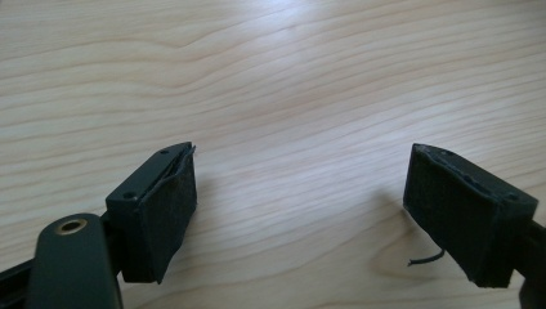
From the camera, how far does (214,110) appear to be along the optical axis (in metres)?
0.14

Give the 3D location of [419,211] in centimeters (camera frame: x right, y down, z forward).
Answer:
(4.8, 1.9, 9.1)

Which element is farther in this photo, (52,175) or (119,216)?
(52,175)

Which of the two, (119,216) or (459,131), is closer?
(119,216)

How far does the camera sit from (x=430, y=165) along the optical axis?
83 millimetres

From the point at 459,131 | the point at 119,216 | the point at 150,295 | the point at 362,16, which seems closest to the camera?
the point at 119,216

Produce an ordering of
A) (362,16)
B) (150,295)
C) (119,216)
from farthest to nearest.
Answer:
(362,16) → (150,295) → (119,216)

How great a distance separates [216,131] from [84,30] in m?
0.10

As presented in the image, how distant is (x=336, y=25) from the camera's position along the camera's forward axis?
0.517ft

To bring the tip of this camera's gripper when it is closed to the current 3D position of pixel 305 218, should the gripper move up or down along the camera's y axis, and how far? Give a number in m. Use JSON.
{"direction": "down", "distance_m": 0.020}

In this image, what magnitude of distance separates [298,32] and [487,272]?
138 millimetres

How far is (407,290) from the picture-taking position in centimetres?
11.1

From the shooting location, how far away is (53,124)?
5.46 inches

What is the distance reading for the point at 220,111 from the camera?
14.0 centimetres

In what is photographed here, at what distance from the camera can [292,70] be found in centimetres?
14.9

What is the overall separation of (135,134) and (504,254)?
0.14 metres

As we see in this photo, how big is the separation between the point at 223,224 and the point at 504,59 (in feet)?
0.54

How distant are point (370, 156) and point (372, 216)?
0.03 m

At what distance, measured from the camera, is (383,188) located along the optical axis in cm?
12.6

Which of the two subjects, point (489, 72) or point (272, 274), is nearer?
point (272, 274)

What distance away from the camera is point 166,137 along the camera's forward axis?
136 millimetres

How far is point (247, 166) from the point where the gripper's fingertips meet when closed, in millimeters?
27

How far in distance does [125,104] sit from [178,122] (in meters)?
0.03

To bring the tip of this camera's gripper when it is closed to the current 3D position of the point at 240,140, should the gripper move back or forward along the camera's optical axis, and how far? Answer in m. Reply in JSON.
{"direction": "forward", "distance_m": 0.021}

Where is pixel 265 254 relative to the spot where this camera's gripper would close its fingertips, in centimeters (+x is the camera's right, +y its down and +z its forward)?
(-1.3, 3.4, 0.3)

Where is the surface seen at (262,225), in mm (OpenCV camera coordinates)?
(-5, 31, 120)

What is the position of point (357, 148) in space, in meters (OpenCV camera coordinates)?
(0.040, -0.003, 0.132)
